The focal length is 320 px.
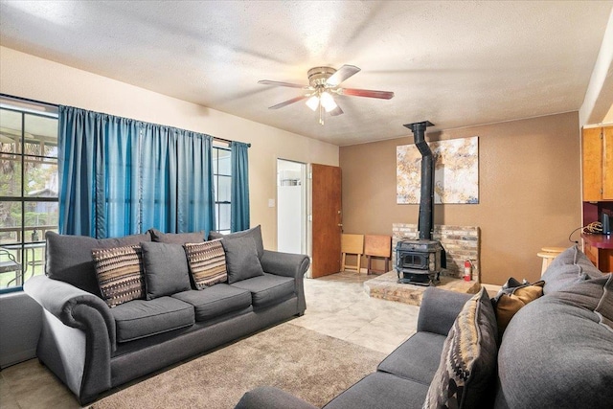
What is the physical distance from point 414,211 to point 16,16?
5.40m

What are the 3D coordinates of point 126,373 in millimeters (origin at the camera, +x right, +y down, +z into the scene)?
(-1252, 1176, 2227)

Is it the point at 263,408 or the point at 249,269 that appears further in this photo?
the point at 249,269

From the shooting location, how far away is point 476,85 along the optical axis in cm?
340

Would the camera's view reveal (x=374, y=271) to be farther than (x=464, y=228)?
Yes

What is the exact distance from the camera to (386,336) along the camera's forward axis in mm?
3150

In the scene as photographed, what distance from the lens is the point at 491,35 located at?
7.91 ft

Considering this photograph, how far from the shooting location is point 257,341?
3.02m

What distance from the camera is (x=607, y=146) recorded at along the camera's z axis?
144 inches

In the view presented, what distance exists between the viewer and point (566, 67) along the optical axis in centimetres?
294

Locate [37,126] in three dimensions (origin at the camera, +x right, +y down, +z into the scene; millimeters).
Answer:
(-2467, -712, 2932)

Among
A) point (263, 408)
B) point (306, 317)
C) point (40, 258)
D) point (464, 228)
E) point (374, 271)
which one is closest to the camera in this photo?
point (263, 408)

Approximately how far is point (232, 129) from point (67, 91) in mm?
1944

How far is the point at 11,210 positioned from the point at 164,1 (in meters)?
2.23

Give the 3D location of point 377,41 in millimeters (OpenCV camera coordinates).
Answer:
(556, -1269, 2488)

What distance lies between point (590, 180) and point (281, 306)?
3.93 metres

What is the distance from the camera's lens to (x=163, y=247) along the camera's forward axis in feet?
9.55

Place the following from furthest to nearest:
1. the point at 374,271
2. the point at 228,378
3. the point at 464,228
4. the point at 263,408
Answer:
the point at 374,271 > the point at 464,228 > the point at 228,378 > the point at 263,408

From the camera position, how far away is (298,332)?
3.23m

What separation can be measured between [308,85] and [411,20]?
1.07m

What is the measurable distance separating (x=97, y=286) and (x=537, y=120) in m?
5.71

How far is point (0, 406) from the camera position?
6.68 feet

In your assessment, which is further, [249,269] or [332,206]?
[332,206]
